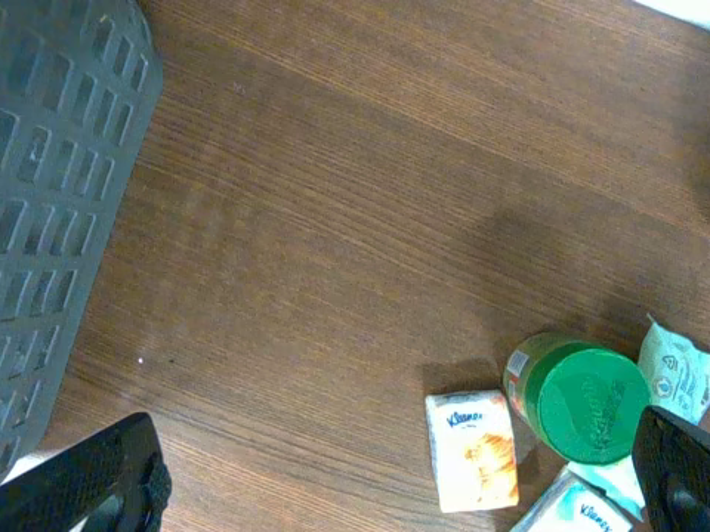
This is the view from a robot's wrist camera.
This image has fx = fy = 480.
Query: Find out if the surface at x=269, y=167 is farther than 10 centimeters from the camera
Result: yes
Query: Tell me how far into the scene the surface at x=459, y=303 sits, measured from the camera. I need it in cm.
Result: 34.6 centimeters
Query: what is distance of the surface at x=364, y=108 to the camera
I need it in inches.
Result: 14.0 inches
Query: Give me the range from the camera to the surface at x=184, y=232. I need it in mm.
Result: 363 millimeters
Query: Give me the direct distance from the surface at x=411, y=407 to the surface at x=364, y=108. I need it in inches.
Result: 8.7 inches
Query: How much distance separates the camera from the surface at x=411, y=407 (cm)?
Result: 34.6 centimeters
